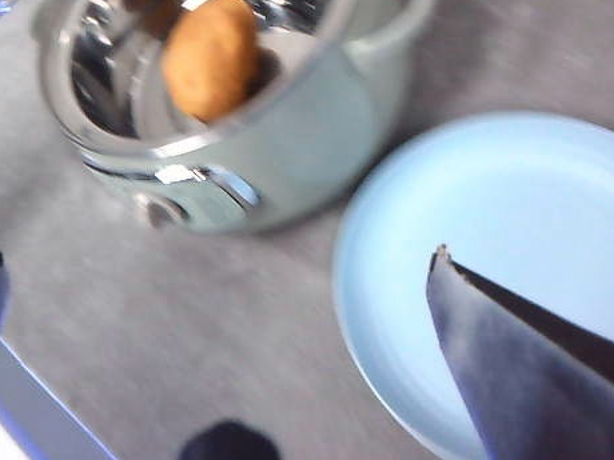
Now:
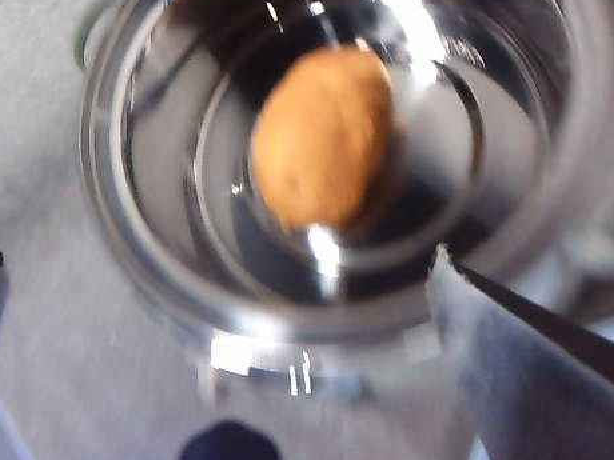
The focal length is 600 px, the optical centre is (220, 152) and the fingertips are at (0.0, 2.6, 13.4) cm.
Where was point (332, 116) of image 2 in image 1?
[210, 33]
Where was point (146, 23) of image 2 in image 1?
out of view
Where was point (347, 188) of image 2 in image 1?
[229, 81]
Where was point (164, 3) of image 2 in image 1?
out of view
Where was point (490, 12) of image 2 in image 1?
out of view
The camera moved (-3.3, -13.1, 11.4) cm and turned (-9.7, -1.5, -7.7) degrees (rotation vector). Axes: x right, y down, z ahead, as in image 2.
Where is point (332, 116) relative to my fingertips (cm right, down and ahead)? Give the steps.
In image 1: (210, 33)
Lens distortion: small
With the camera's turn undone = (210, 33) rotated by (9.7, 1.5, 7.7) degrees = (249, -76)
Shift in y = -76 - 116 = -192 px
Pixels from centre = -76 - 152 = -228 px
Depth = (focal length * move down - pixels from centre * move ahead) / shift = (600 * (-13.1) - (-228) * 11.4) / (-192) = (-7860 - (-2599.2)) / (-192) = -5260.8 / (-192) = 27.4 cm
Right of the camera = (x - centre x) * depth / focal length = (332 - 220) * 27.4 / 600 = 5.1 cm
Down from the camera = (y - centre y) * depth / focal length = (116 - 152) * 27.4 / 600 = -1.6 cm
From the fingertips = (right, down, depth) - fingertips = (5.1, -1.6, 27.4) - (0.0, 2.6, 13.4) = (5.1, -4.2, 14.0) cm
Would closing now pinch that exact spot? no
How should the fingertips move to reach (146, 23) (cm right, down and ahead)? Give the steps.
In image 1: out of view, so can't triangulate
Depth by eye ≈ 31.1 cm
Right of the camera = (x - centre x) * depth / focal length = (146 - 220) * 31.1 / 600 = -3.8 cm
Down from the camera = (y - centre y) * depth / focal length = (23 - 152) * 31.1 / 600 = -6.7 cm
From the fingertips = (right, down, depth) - fingertips = (-3.8, -6.7, 31.1) - (0.0, 2.6, 13.4) = (-3.8, -9.3, 17.7) cm
Would closing now pinch that exact spot? no
